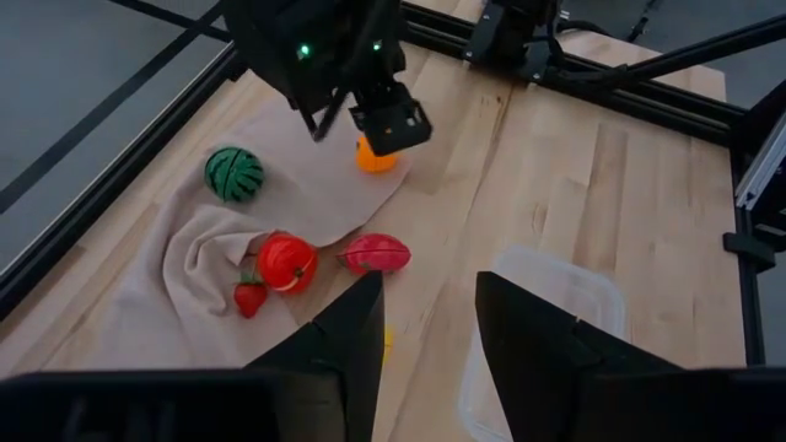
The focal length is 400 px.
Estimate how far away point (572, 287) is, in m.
0.452
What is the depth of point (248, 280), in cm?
40.1
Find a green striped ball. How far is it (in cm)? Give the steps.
Location: (233, 167)
Edge pixels: (213, 153), (253, 193)
Apparent span = sqrt((253 - 213)**2 + (193 - 153)**2) = 57 px
Physical span ~ 5.9 cm
Distance = focal length * physical span / apparent span = 400 * 5.9 / 57 = 41.4 cm
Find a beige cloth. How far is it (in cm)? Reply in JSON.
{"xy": [176, 325], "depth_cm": 37.7}
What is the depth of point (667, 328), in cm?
44.1
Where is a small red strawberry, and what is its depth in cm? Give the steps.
Location: (249, 290)
Edge pixels: (238, 308), (258, 281)
Apparent span = sqrt((258 - 238)**2 + (308 - 281)**2) = 34 px
Physical span ~ 3.2 cm
Distance = focal length * physical span / apparent span = 400 * 3.2 / 34 = 37.6 cm
